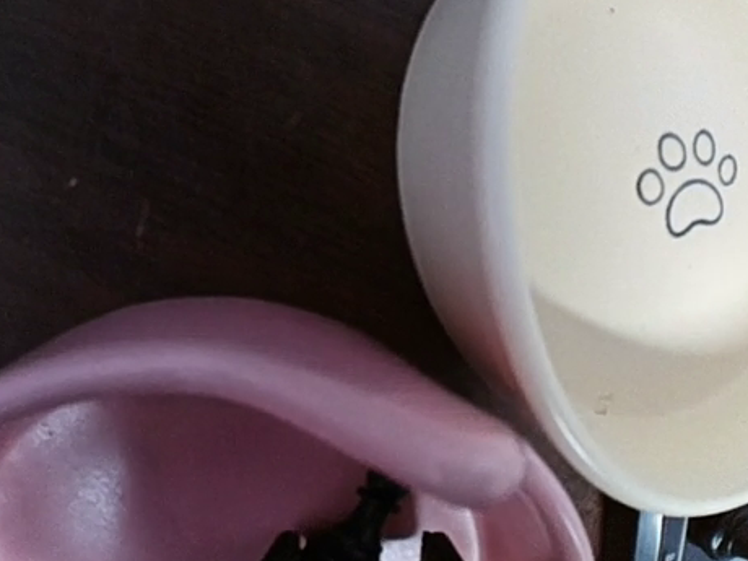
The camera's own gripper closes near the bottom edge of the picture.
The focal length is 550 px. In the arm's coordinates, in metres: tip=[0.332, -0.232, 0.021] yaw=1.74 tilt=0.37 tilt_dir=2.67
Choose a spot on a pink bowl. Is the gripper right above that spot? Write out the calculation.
Pink bowl: pixel (95, 500)
Where the gripper would land: (363, 553)
Gap right in the image ≈ -0.049 m
Gap up in the image ≈ 0.014 m
Image right, in the arm's axes = (cos(yaw), sin(yaw)) = (cos(1.74), sin(1.74)) = (-0.168, 0.986)
Image up, in the arm's axes = (-sin(yaw), cos(yaw)) = (-0.986, -0.168)
Move = gap right * image right + gap up * image up = -0.049 * (-0.168, 0.986) + 0.014 * (-0.986, -0.168) = (-0.006, -0.051) m
New position = tip + move = (0.332, -0.232) + (-0.006, -0.051) = (0.326, -0.283) m
Length of the move = sqrt((-0.006)^2 + (-0.051)^2) = 0.051 m
Lined up (within 0.02 m)? 0.051 >= 0.02, so no
